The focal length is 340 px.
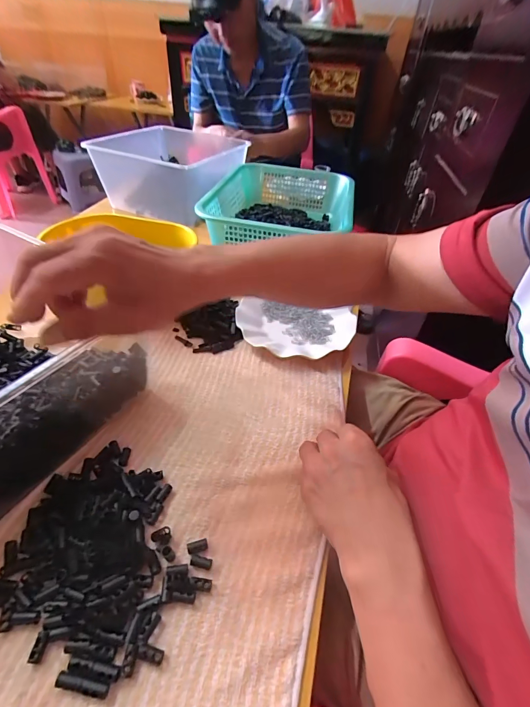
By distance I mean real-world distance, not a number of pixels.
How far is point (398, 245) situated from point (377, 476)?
0.782 ft

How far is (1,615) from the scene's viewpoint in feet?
0.86

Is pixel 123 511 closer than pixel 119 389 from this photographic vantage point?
Yes

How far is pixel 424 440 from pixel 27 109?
2.80 metres

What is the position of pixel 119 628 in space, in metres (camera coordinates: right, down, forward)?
(-0.111, 0.210, 0.258)

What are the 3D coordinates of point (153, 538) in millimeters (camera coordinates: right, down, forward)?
(-101, 168, 306)

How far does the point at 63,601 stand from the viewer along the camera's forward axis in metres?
0.27

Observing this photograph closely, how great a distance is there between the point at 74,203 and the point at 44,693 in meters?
2.39

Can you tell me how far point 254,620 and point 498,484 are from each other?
0.21m

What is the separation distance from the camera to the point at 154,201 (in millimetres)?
895

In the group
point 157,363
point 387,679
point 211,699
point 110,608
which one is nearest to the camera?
point 387,679

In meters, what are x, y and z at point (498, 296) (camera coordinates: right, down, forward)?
(0.207, -0.050, 0.299)

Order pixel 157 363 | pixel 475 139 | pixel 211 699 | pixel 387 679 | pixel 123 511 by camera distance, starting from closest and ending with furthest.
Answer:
pixel 387 679, pixel 211 699, pixel 123 511, pixel 157 363, pixel 475 139

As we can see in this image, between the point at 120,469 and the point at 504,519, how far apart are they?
33.1 centimetres

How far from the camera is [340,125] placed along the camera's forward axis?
1.67 m

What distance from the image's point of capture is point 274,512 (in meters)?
0.33

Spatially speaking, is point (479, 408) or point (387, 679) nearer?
point (387, 679)

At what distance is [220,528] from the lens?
0.32m

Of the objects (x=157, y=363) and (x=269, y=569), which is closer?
(x=269, y=569)

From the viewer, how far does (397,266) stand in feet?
1.19

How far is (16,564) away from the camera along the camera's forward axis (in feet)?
0.93

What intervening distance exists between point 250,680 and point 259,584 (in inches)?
2.32

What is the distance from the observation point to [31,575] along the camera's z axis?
0.28 meters
